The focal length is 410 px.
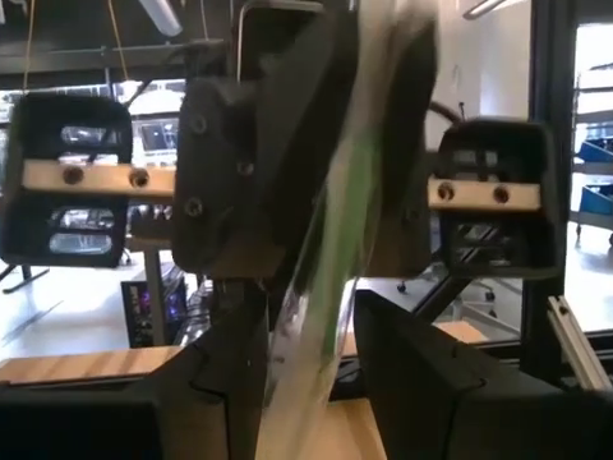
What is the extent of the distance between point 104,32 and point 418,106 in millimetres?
4719

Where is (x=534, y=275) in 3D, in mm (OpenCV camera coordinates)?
(79, 16, 149)

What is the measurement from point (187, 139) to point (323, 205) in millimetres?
55

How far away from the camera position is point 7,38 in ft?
12.434

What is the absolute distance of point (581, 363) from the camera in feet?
1.528

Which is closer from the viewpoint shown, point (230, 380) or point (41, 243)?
point (230, 380)

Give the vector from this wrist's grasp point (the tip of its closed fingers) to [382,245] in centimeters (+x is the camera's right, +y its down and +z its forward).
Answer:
(1.9, -1.6, 1.1)

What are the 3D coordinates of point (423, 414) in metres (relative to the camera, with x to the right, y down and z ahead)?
(0.019, 0.030, 0.069)

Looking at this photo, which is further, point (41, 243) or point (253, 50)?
point (253, 50)

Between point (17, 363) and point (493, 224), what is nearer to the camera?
point (493, 224)

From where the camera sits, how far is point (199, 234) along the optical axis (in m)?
0.118

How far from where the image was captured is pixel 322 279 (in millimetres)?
89

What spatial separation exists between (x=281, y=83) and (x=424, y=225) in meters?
0.063

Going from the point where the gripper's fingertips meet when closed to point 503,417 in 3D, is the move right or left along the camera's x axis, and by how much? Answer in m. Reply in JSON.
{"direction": "right", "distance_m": 0.021}

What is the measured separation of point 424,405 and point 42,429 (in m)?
0.056

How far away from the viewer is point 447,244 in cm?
15.3

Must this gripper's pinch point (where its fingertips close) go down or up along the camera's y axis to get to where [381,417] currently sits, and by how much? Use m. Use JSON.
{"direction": "down", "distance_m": 0.019}

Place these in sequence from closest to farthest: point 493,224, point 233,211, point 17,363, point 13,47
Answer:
1. point 233,211
2. point 493,224
3. point 17,363
4. point 13,47

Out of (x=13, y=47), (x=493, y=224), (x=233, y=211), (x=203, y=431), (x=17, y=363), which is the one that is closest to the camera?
(x=203, y=431)

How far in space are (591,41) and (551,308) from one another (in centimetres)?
477.8

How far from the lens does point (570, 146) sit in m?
0.479

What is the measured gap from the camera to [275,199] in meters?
0.092

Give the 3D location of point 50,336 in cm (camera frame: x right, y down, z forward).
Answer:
(-174.4, 72.5, 267.0)

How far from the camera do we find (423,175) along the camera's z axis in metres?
0.128

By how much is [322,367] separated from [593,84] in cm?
498.3

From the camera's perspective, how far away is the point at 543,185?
0.507 ft

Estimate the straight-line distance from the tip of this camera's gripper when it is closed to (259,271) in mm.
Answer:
18
